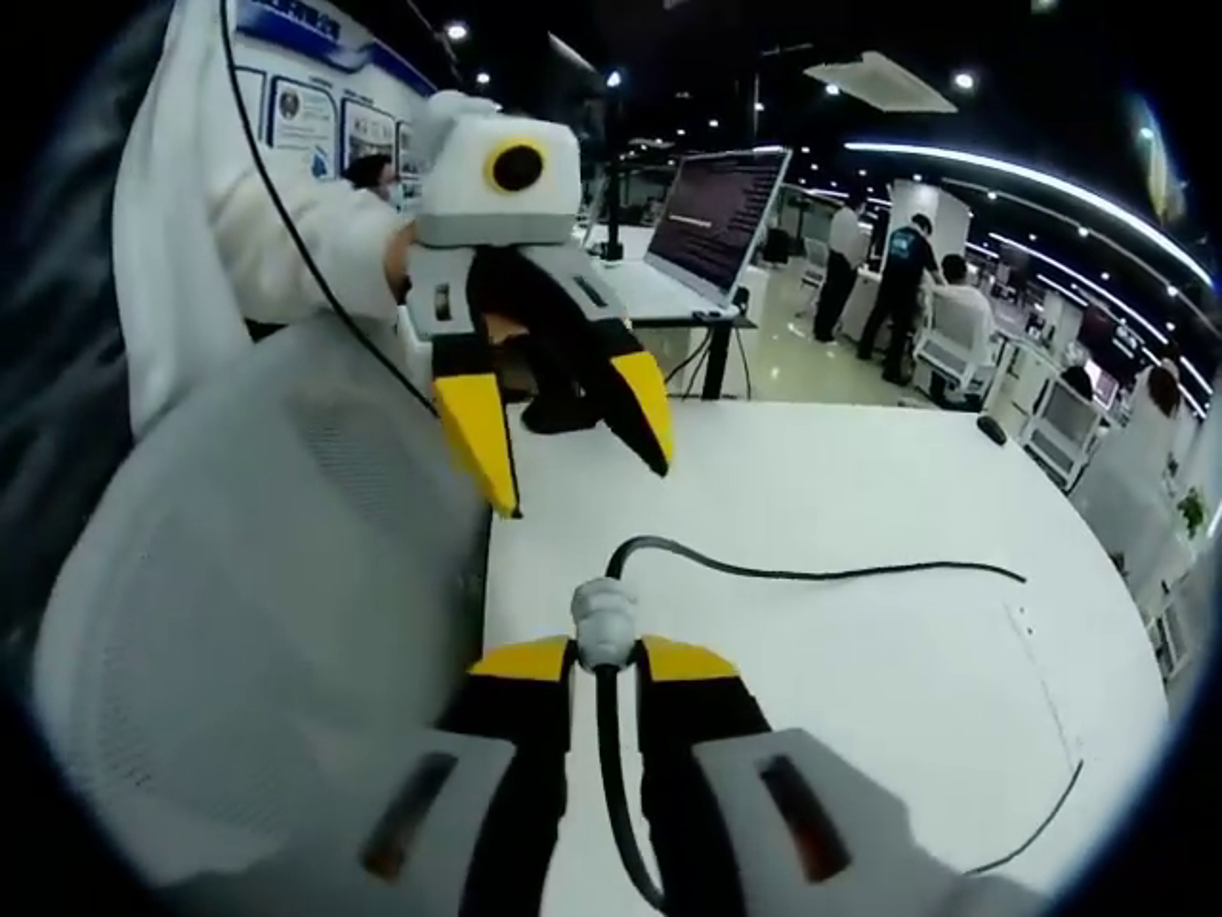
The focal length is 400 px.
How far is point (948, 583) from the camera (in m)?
0.32
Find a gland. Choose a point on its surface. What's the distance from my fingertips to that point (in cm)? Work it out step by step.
Where the fingertips would meet: at (622, 646), depth ≈ 12.5 cm
Gland: at (602, 616), depth ≈ 12.2 cm
Ahead = object depth - fingertip depth = 12.2 - 12.5 = -0.3 cm
Right of the fingertips ≈ -0.7 cm
Down from the fingertips ≈ -1.3 cm
Total distance = sqrt(ahead^2 + right^2 + down^2) = sqrt((-0.3)^2 + (-0.7)^2 + (-1.3)^2) = 1.5 cm
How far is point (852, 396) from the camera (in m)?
2.42
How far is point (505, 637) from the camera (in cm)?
28.4
